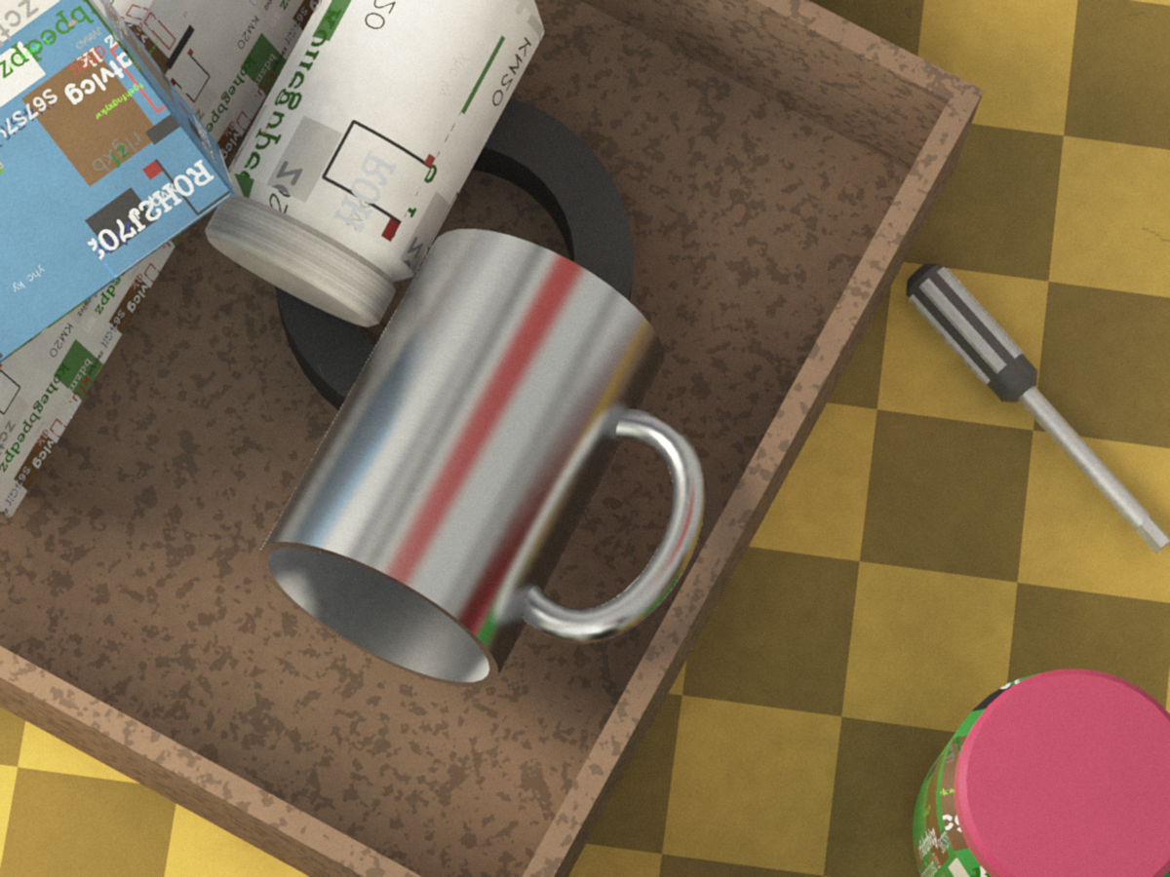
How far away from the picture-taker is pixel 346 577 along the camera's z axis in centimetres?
109.5

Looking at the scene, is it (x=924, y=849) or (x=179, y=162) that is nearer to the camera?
(x=179, y=162)

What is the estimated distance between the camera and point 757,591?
1146 mm

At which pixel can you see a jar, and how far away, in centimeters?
(370, 144), 108.0 centimeters

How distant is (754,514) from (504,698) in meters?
0.106

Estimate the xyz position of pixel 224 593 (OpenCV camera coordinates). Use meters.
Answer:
(-0.112, 0.049, 1.137)

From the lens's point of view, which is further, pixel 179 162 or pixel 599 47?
pixel 599 47

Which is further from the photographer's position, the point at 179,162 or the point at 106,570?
the point at 106,570

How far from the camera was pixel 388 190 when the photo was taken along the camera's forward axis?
3.554 ft

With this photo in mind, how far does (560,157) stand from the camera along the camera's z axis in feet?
3.778

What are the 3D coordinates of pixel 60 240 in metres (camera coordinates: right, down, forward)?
(-0.148, -0.056, 1.030)

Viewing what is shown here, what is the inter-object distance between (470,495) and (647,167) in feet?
0.604

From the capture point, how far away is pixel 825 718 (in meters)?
1.136

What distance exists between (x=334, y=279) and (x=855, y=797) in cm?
22.9

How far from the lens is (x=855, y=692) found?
1.138 m

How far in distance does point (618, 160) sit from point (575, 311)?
131 mm

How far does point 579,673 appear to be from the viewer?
113.3 cm

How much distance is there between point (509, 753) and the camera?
3.696 feet

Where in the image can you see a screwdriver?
(1016, 382)
